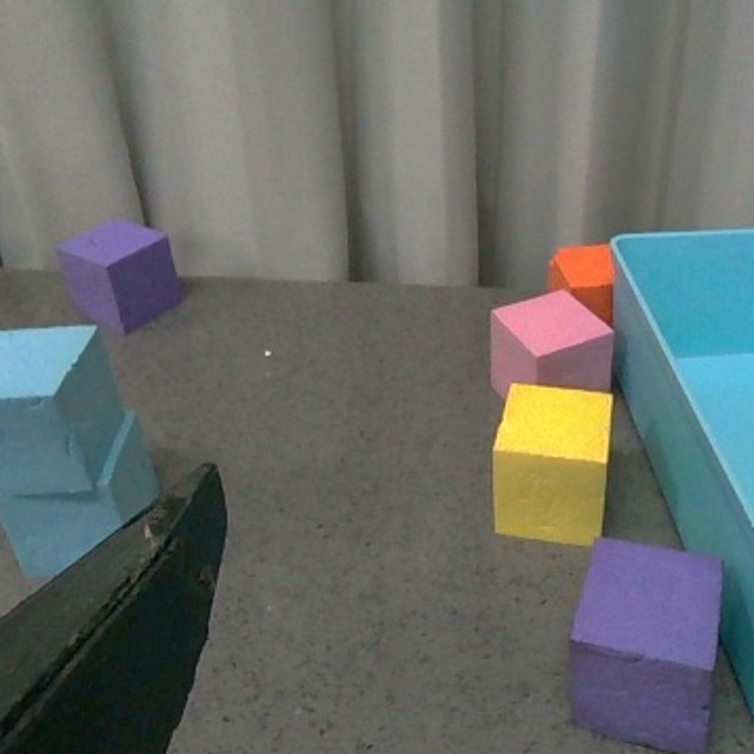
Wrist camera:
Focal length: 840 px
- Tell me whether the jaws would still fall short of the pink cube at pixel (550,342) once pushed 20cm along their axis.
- yep
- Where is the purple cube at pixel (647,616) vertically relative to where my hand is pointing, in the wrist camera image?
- down: 21.2cm
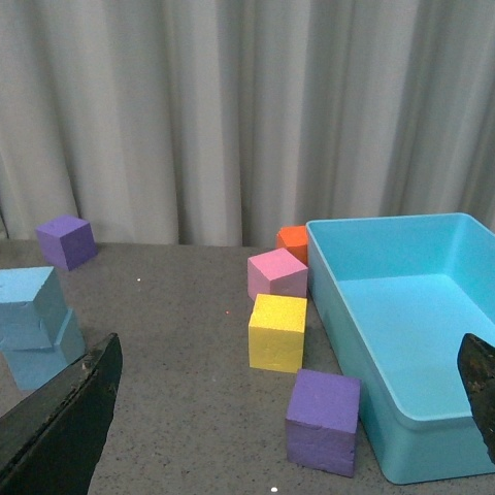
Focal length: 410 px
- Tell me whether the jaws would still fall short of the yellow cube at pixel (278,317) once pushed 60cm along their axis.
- nope
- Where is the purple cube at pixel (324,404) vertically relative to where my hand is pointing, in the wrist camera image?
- down: 21.1cm
